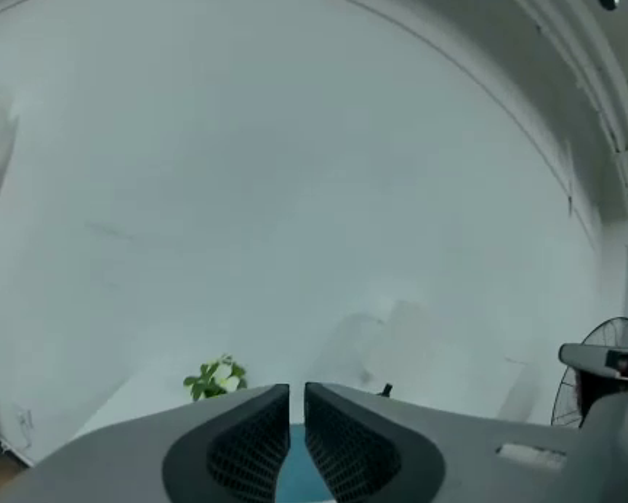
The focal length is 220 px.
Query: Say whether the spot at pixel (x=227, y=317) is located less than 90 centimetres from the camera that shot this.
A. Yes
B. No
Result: A
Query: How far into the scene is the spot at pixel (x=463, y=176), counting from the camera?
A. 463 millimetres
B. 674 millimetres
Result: B
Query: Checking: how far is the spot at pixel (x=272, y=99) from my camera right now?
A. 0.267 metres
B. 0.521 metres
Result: B
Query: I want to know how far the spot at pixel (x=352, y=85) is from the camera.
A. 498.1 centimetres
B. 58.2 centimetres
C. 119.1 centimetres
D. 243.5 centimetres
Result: B
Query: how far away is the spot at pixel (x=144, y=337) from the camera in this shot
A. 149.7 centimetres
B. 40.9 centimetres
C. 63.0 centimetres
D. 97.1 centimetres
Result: B
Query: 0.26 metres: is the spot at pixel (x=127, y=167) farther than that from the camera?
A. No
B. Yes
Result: B
